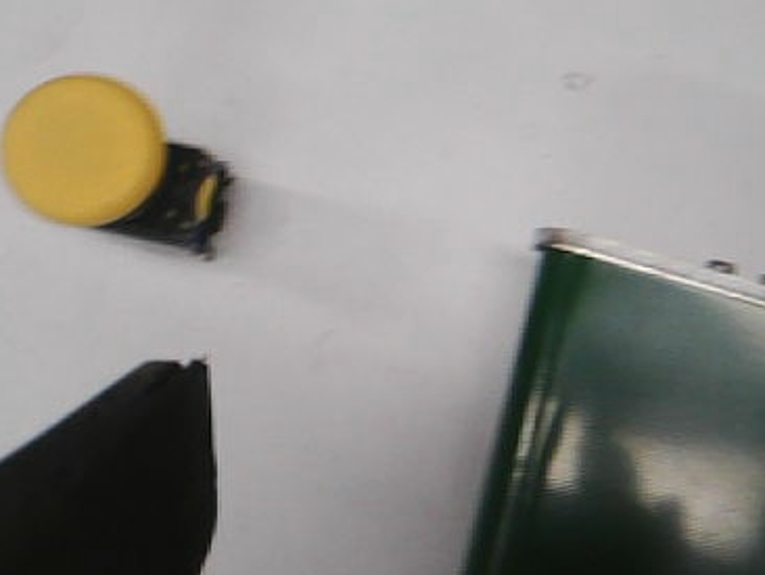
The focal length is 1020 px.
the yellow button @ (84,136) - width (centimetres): 3.8
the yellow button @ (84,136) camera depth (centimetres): 24.5
